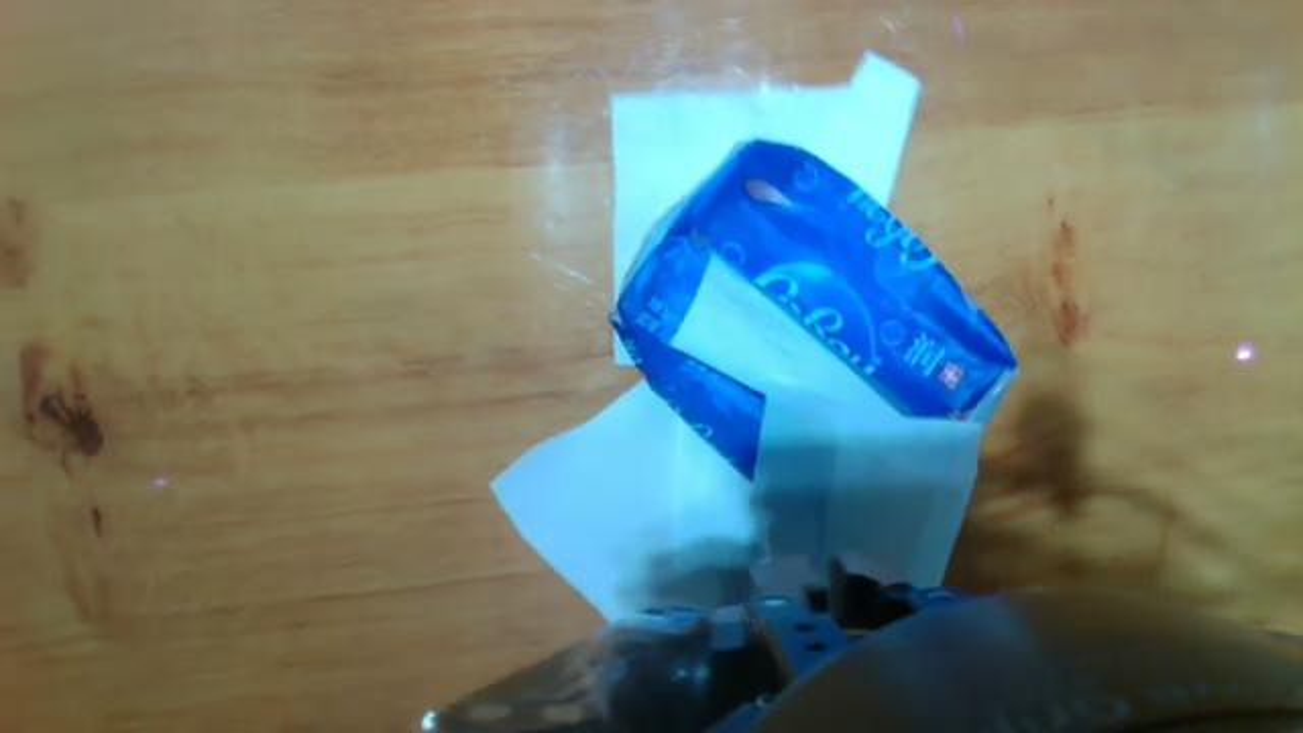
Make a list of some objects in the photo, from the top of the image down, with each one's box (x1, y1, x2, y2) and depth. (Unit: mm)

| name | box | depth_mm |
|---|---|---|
| white tissue paper | [493, 55, 1008, 621] | 409 |
| blue tissue pack | [611, 140, 1016, 478] | 363 |

